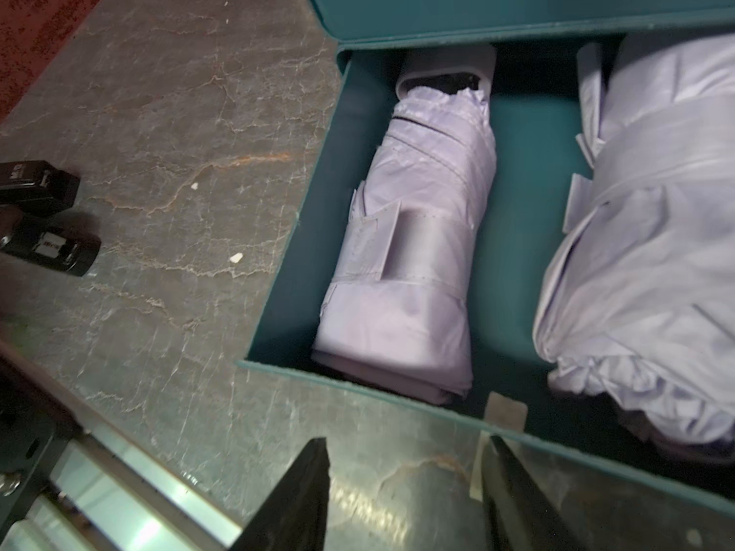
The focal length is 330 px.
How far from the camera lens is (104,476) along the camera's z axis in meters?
0.205

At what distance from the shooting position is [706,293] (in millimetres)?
77

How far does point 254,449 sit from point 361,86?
0.177m

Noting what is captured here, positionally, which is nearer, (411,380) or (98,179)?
(411,380)

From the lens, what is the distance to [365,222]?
0.479 ft

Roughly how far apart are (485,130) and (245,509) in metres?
0.206

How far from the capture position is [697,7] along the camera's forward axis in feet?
0.282

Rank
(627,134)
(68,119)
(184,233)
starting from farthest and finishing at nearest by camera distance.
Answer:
(68,119) > (184,233) > (627,134)

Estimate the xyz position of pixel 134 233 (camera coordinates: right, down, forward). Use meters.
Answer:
(-0.176, -0.030, 0.270)

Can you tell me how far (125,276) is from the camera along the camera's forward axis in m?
0.256

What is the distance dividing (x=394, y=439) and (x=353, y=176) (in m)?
0.117

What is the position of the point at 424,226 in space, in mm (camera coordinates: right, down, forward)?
(24, -19, 135)

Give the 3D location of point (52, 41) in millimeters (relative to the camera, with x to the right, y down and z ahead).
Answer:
(-412, -288, 473)

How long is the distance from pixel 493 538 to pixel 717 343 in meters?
0.073

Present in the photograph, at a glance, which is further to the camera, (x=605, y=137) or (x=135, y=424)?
(x=135, y=424)

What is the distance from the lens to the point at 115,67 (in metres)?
0.376

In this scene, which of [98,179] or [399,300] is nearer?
[399,300]

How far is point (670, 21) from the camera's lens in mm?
89

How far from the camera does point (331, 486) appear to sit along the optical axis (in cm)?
15.7

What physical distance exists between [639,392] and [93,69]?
543 millimetres

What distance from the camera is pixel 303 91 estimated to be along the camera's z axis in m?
0.260

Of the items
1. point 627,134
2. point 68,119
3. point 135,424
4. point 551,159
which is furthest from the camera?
point 68,119
